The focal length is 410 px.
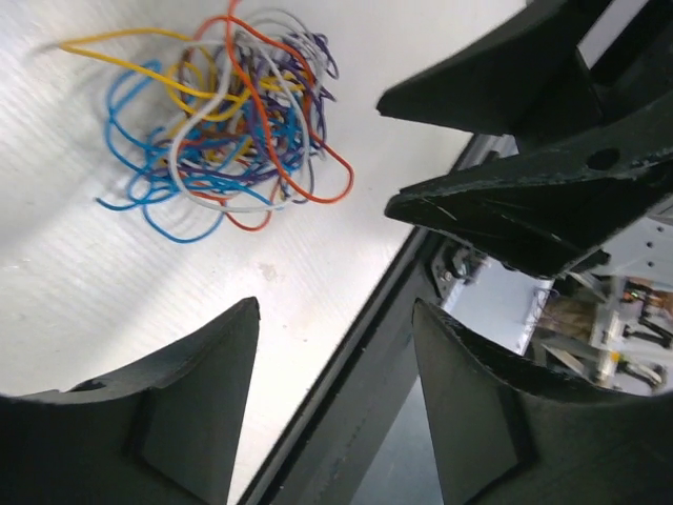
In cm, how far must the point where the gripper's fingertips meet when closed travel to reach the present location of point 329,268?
17.8

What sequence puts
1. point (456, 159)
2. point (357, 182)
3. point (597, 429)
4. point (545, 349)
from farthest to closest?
1. point (545, 349)
2. point (456, 159)
3. point (357, 182)
4. point (597, 429)

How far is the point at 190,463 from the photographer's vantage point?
84 millimetres

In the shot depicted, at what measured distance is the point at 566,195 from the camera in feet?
0.490

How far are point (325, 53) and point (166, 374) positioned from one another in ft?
0.804

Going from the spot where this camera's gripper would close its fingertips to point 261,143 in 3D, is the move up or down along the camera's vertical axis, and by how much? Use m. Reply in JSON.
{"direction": "up", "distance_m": 0.076}

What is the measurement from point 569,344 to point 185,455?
4.105 meters

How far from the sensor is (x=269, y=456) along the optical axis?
32.1cm

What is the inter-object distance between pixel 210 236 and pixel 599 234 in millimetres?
191

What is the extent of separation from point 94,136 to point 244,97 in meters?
0.069

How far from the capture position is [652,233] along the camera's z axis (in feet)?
1.230

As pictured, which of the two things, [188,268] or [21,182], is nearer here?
[21,182]

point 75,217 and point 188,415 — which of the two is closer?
point 188,415

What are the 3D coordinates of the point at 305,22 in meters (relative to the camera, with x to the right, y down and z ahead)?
(-0.021, -0.146, 0.254)

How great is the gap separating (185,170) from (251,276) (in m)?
0.084

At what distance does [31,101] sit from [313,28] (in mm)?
168

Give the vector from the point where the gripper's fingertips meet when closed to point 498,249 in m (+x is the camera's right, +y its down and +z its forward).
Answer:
(0.072, -0.021, 0.032)

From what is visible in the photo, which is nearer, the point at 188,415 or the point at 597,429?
the point at 597,429

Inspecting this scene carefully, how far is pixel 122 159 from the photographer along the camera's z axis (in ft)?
0.615

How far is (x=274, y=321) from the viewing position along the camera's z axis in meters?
0.292

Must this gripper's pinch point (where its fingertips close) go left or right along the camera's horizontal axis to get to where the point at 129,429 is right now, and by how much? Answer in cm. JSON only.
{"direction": "left", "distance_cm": 2.9}

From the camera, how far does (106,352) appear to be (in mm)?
203

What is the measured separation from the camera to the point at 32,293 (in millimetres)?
173

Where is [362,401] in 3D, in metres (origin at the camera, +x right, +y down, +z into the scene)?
(0.023, 0.140, 0.407)

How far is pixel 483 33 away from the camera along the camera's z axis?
0.442m

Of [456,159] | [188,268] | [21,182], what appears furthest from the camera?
[456,159]

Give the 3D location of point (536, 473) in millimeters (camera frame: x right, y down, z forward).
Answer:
(30, 32, 62)
